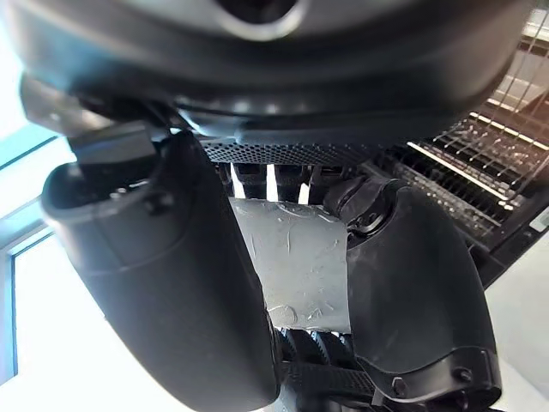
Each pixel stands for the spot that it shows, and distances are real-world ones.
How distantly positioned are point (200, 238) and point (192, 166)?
0.01 meters

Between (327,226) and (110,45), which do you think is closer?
(110,45)

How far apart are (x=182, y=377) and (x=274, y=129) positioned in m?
0.06

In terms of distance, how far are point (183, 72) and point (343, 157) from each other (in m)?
0.05

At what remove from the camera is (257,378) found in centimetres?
7.5

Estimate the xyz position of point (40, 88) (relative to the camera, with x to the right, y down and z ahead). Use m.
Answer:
(-0.040, -0.021, 0.044)

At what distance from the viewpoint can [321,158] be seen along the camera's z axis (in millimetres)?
76

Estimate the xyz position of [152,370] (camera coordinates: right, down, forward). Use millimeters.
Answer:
(-28, 37, 61)

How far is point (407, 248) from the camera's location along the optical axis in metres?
0.09

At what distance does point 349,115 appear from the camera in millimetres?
52

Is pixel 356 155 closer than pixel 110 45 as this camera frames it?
No

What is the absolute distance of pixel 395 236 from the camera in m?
0.09

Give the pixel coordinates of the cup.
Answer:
(295, 267)

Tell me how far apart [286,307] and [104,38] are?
4.07 inches

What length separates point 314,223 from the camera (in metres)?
0.11

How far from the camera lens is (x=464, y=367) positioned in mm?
70

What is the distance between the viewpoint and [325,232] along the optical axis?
10.9 centimetres

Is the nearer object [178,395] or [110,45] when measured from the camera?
[110,45]
